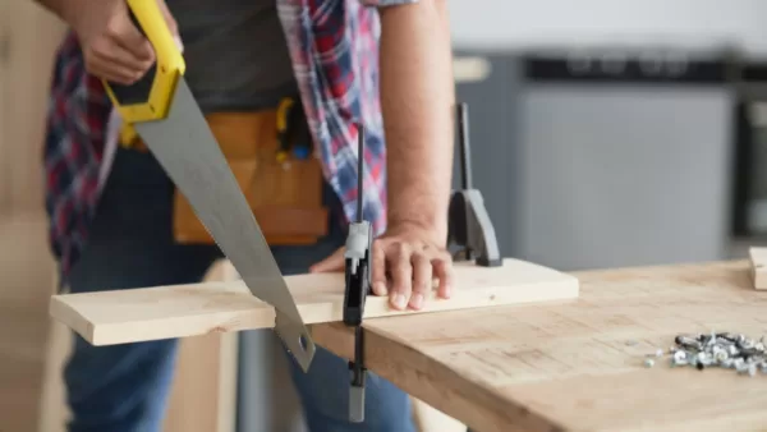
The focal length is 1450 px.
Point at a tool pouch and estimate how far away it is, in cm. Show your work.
Pixel: (265, 179)
Endpoints: (224, 113), (304, 243)
Apparent span = √((304 - 224)² + (243 - 113)²) = 153 px
Actual span ≈ 25.6 cm
Depth = focal length · actual span / apparent span = 1450 · 25.6 / 153 = 242.6 cm
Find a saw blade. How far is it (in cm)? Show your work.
Pixel: (224, 210)
Endpoints: (170, 105), (311, 361)
Apparent span = √((311 - 170)² + (361 - 105)²) = 292 px
Actual span ≈ 39.2 cm
Depth = focal length · actual span / apparent span = 1450 · 39.2 / 292 = 194.7 cm
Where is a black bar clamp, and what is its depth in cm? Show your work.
Pixel: (357, 290)
Endpoints: (354, 421), (359, 124)
Apparent span = √((359 - 354)² + (421 - 124)²) = 297 px
Actual span ≈ 37.2 cm
Depth = focal length · actual span / apparent span = 1450 · 37.2 / 297 = 181.6 cm
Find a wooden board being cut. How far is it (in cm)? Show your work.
Pixel: (307, 294)
Endpoints: (54, 317), (575, 283)
Apparent span = √((575 - 54)² + (317 - 283)²) = 522 px
Actual span ≈ 65.6 cm
Depth = focal length · actual span / apparent span = 1450 · 65.6 / 522 = 182.2 cm
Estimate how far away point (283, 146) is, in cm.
240.5
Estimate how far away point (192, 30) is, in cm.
237.3
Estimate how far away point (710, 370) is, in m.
1.599
